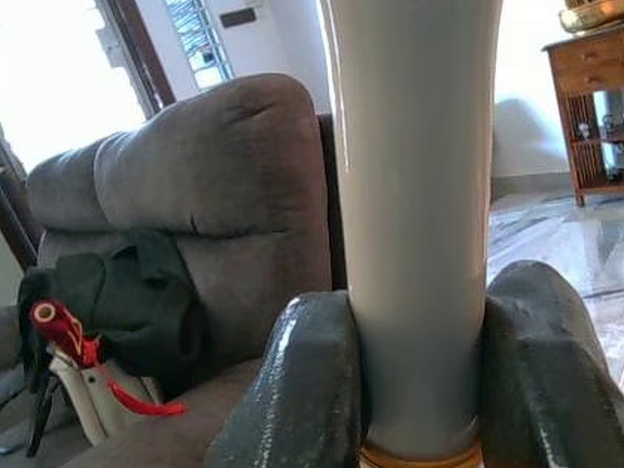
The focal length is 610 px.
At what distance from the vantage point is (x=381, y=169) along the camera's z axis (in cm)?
7.5

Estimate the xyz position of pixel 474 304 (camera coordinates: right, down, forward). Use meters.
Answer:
(0.023, 0.010, 0.084)

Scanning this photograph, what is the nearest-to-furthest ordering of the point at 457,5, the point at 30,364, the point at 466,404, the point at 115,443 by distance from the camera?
the point at 457,5 → the point at 466,404 → the point at 115,443 → the point at 30,364

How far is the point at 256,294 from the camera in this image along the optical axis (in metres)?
0.858

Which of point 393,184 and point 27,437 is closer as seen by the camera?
point 393,184

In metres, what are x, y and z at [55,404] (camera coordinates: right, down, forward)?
(-0.452, 0.303, 1.098)

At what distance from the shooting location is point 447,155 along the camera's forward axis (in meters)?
0.074

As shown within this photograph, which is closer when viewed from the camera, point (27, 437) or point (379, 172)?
point (379, 172)

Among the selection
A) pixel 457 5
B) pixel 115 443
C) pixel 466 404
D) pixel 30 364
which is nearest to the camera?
pixel 457 5

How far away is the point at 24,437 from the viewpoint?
111.7 centimetres

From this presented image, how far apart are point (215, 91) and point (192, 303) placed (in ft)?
1.009

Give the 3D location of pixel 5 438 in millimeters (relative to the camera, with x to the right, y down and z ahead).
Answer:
(-563, 379, 1147)

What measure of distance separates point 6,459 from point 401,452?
1153mm

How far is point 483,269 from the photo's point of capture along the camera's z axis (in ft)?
0.277

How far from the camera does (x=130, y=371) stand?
2.911 ft

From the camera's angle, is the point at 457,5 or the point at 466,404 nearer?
the point at 457,5

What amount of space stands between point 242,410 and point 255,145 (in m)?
0.792

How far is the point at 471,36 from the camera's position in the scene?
0.069m

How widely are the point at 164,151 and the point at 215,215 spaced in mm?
148

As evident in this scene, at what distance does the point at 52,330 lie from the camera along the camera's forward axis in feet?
2.551

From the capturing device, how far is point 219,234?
2.985ft

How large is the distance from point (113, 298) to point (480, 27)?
2.998ft

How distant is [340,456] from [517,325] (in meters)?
0.033
